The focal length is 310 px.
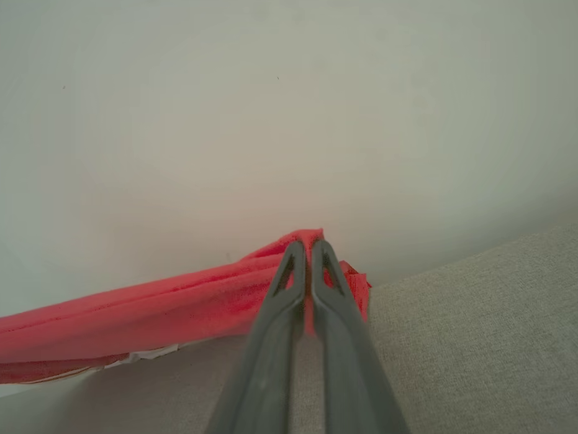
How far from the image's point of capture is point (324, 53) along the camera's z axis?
272 mm

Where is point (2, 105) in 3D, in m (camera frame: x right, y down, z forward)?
(-0.284, -0.110, 0.324)

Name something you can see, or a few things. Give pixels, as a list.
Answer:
- garment (107, 324)

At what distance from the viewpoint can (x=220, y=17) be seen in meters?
0.269

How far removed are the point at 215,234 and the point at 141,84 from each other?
0.554 ft

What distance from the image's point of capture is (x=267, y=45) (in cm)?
27.5

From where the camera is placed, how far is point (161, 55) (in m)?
0.288

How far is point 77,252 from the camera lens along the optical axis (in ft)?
1.351

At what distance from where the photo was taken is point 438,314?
0.197 meters

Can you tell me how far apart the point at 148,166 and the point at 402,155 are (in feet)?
0.877

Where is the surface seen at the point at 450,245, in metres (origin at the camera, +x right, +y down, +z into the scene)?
(0.198, 0.034, 0.353)

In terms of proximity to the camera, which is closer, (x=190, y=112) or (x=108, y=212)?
(x=190, y=112)

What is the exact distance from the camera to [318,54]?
273 millimetres

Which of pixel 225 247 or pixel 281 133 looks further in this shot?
pixel 225 247

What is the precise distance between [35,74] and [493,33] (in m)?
0.414

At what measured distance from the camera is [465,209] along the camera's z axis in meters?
0.328

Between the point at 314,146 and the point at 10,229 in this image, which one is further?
the point at 10,229

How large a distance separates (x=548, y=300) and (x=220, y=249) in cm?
33.2
